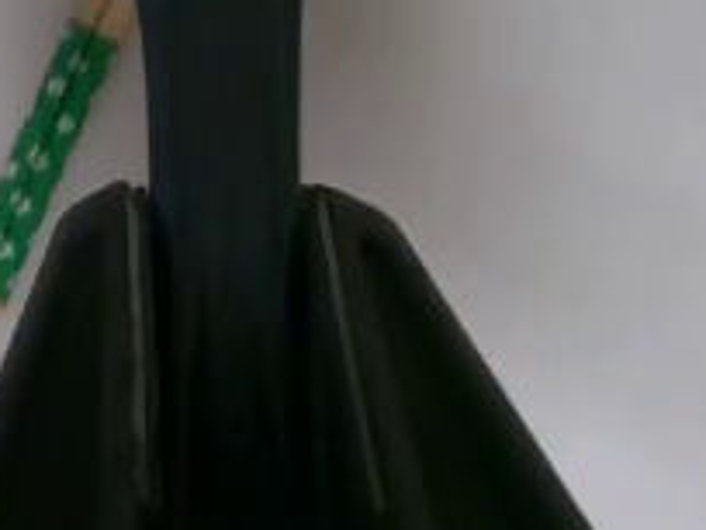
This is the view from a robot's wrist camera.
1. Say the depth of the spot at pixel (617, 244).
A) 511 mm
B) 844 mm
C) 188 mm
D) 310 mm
D)
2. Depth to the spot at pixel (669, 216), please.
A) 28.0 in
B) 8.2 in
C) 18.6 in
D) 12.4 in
D)
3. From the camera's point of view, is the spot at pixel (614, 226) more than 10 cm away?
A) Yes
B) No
A)
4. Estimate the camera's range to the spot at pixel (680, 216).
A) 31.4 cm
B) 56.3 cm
A)
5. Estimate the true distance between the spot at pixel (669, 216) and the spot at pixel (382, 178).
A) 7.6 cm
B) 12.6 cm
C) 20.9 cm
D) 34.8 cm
A)
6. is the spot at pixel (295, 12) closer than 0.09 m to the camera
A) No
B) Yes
A)
